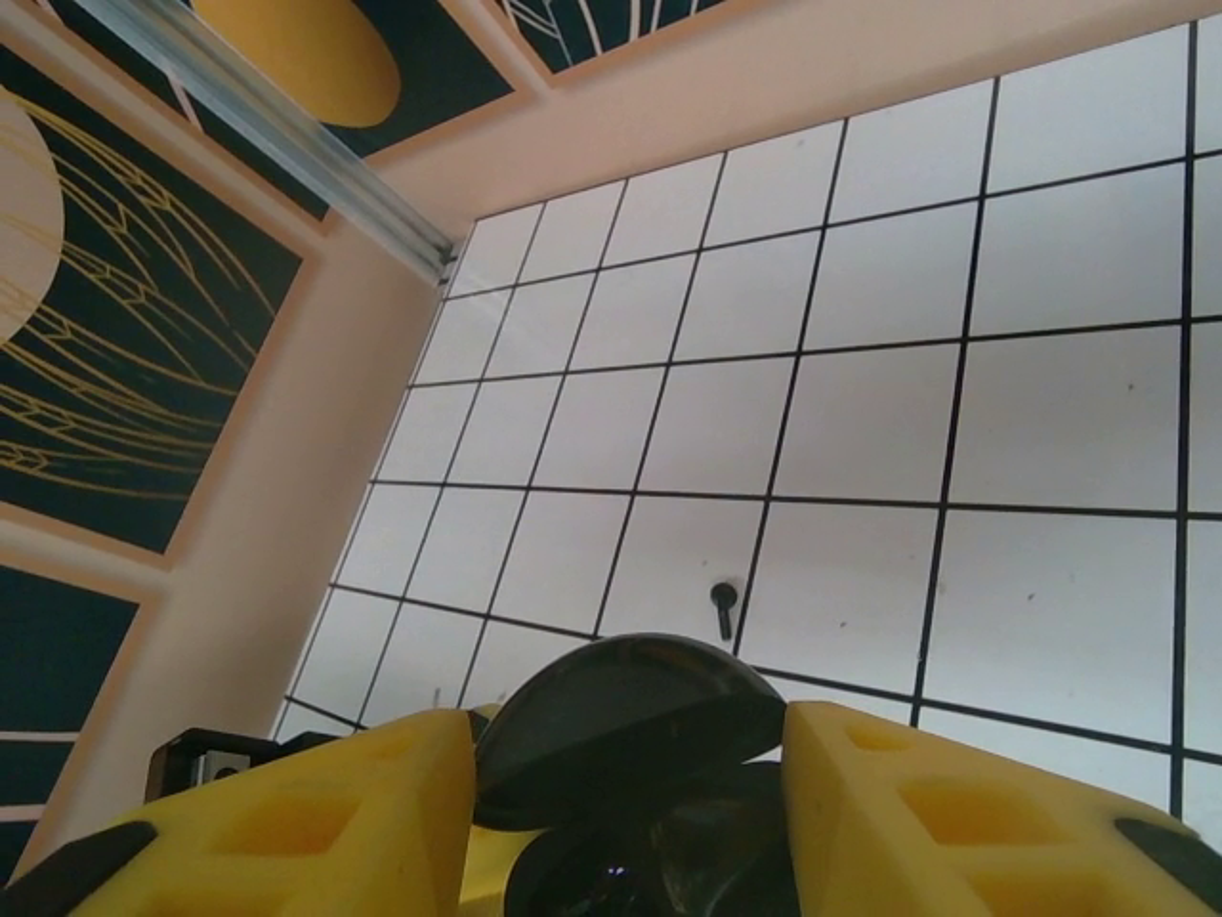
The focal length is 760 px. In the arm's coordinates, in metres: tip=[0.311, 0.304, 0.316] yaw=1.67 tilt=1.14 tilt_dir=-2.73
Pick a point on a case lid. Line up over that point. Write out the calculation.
Case lid: at (631, 717)
Spot straight below the gripper: (627, 745)
Error right in the picture ≈ 0.002 m
Error up in the picture ≈ 0.003 m
Picture right, in the arm's axes = (cos(yaw), sin(yaw)) = (cos(1.67), sin(1.67)) = (-0.099, 0.995)
Picture up, in the arm's axes = (-sin(yaw), cos(yaw)) = (-0.995, -0.099)
Move = error right × picture right + error up × picture up = 0.002 × (-0.099, 0.995) + 0.003 × (-0.995, -0.099) = (-0.003, 0.002) m
Target = tip + move = (0.311, 0.304) + (-0.003, 0.002) = (0.308, 0.306) m
Length of the move = √((-0.003)² + 0.002²) = 0.004 m
Lined up before the move (within 0.02 m)? 0.004 < 0.02, so yes
